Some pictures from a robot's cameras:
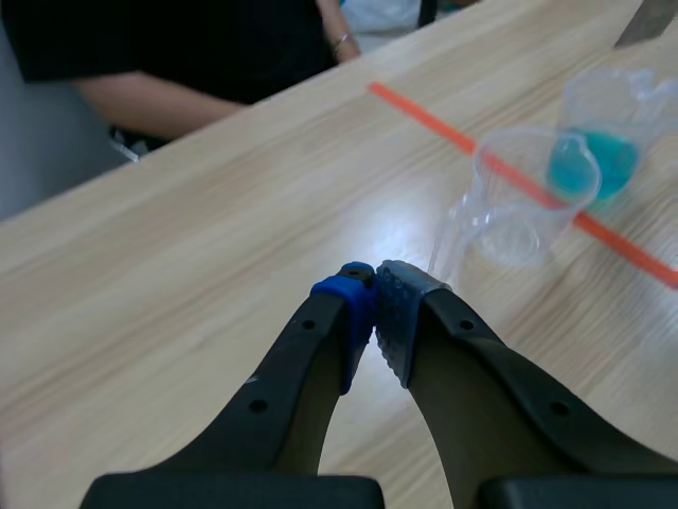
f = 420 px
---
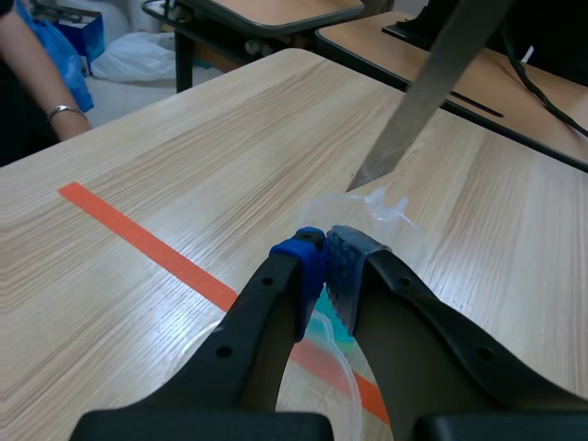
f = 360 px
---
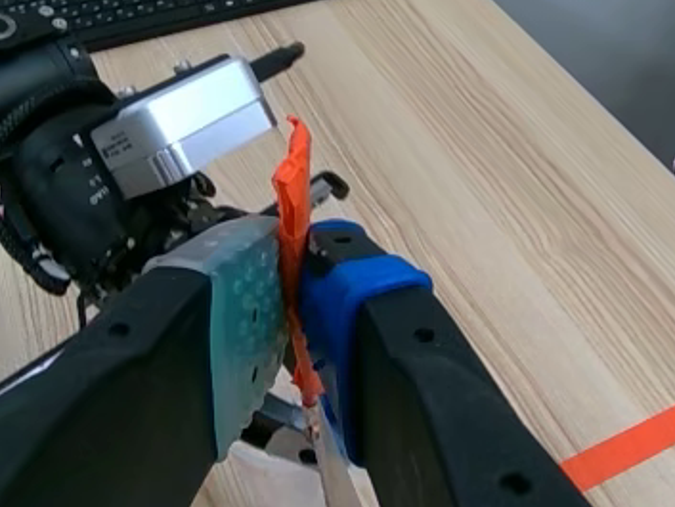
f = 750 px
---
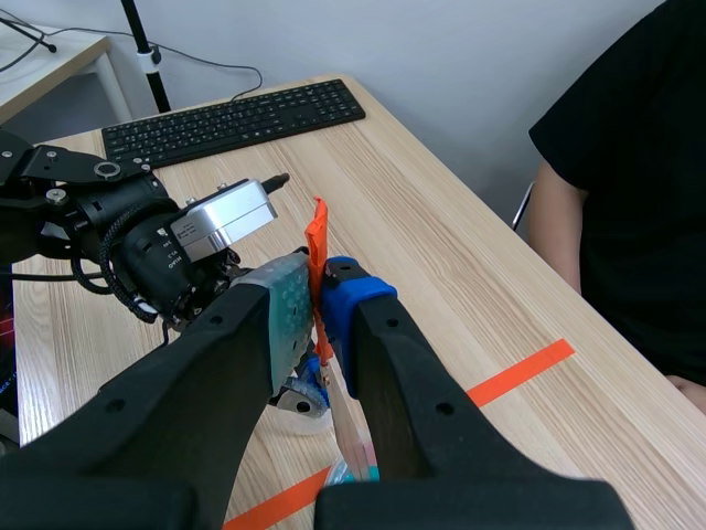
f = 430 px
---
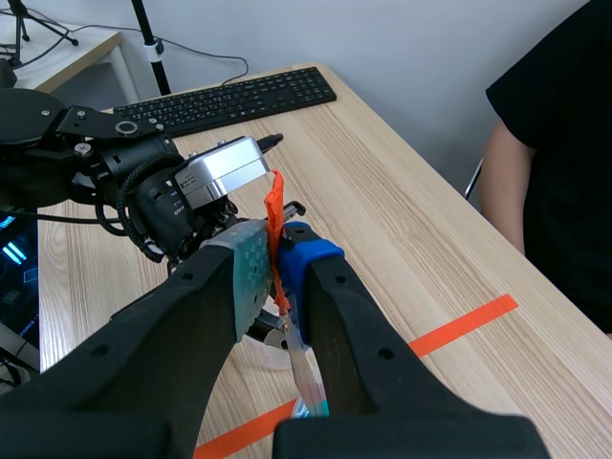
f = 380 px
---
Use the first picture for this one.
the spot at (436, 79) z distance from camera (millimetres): 543
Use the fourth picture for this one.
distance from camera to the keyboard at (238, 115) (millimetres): 737
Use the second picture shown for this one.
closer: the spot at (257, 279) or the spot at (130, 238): spot at (257, 279)
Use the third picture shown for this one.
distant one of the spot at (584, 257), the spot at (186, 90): spot at (584, 257)
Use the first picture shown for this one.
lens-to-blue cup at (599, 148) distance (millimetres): 382
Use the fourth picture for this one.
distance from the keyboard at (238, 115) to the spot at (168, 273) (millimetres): 544
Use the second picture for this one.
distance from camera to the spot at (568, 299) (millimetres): 380
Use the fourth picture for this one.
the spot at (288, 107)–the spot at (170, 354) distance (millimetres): 747
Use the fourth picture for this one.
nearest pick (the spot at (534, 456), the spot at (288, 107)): spot at (534, 456)
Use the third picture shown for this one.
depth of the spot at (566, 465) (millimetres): 436
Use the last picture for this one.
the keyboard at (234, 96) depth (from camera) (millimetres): 754
